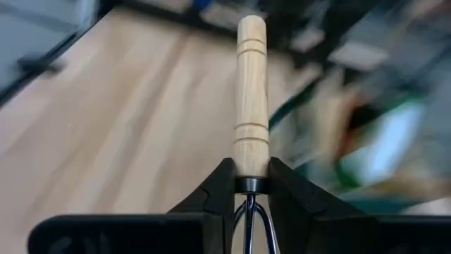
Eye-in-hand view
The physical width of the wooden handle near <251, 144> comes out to 15 mm.
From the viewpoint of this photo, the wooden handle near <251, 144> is 101 mm away.
